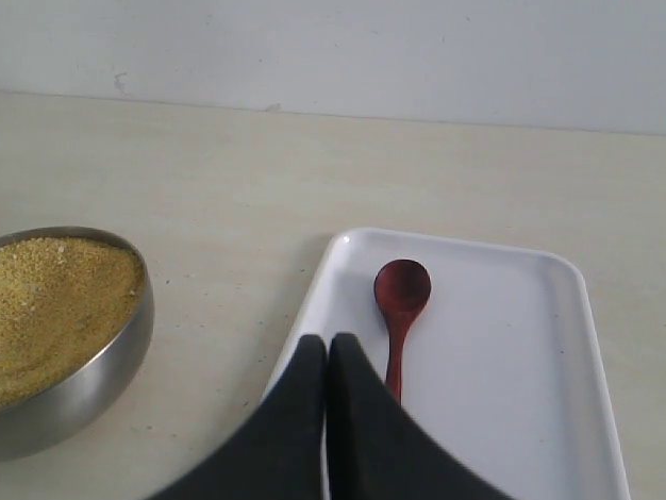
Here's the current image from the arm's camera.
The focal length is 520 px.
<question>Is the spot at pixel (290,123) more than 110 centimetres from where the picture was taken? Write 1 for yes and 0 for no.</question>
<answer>0</answer>
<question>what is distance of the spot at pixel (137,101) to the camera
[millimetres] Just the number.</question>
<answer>716</answer>
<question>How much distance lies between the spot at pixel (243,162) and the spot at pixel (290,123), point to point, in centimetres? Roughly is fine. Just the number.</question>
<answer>11</answer>
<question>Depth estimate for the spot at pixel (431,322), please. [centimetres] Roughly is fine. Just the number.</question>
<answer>38</answer>
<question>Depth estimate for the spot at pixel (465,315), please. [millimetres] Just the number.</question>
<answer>384</answer>
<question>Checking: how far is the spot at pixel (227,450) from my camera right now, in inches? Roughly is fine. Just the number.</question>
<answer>3</answer>
